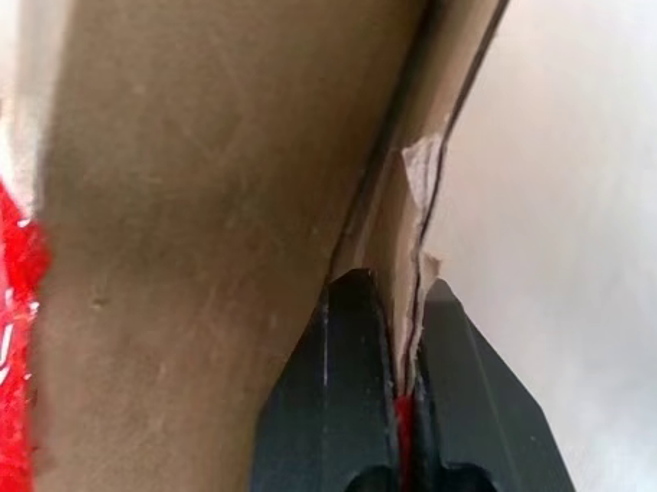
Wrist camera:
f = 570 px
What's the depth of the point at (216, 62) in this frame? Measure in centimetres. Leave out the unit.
7.3
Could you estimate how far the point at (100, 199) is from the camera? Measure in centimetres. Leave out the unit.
7.1
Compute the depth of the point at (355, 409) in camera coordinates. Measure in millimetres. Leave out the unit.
63
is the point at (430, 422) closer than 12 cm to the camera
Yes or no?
yes
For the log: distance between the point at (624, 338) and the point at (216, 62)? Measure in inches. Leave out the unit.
3.4
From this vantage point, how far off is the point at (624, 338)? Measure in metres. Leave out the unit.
0.104
